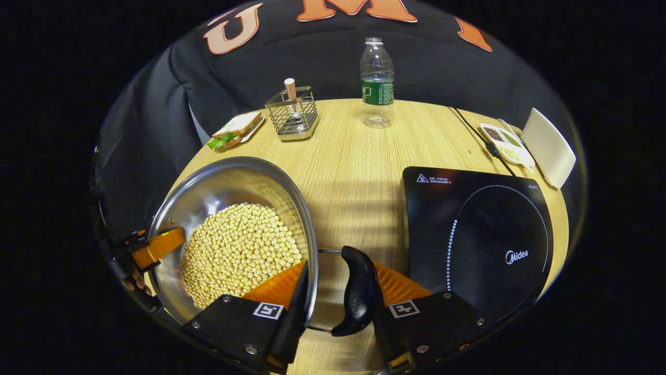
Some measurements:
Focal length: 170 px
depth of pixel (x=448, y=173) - 17.4 centimetres
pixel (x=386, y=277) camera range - 10.2 centimetres
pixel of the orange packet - not in the image
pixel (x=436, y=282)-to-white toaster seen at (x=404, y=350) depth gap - can't see any white toaster
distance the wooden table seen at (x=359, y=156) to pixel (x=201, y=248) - 29.4 centimetres
